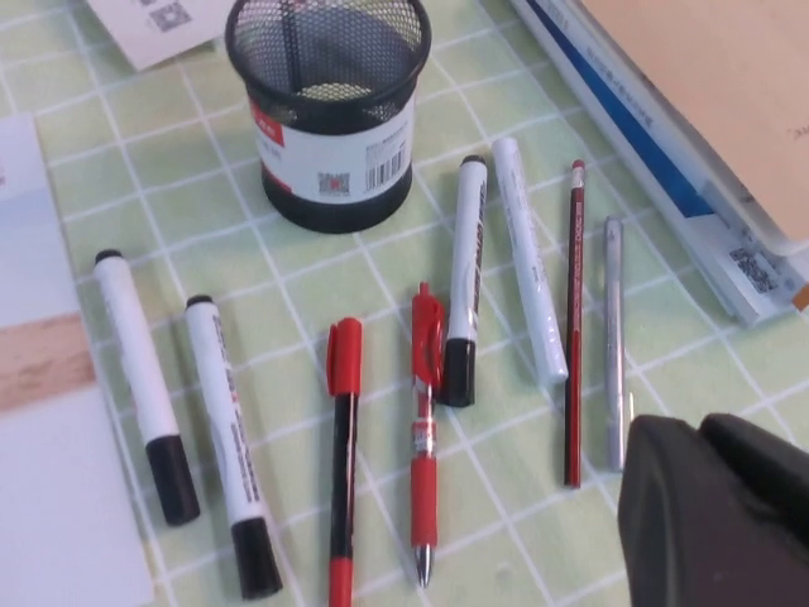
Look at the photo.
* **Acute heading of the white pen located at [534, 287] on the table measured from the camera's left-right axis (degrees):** 83
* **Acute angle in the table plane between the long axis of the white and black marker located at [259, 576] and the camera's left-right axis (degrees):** 72
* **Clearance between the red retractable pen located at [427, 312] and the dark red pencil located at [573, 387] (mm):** 58
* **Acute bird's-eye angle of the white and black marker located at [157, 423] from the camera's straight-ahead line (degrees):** 27
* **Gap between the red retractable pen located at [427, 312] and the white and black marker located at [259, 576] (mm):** 55
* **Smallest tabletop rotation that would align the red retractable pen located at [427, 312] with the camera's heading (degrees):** 3
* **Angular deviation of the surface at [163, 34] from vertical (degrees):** 89
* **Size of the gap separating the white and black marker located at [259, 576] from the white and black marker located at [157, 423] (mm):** 10
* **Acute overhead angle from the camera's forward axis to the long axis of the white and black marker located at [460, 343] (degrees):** 1
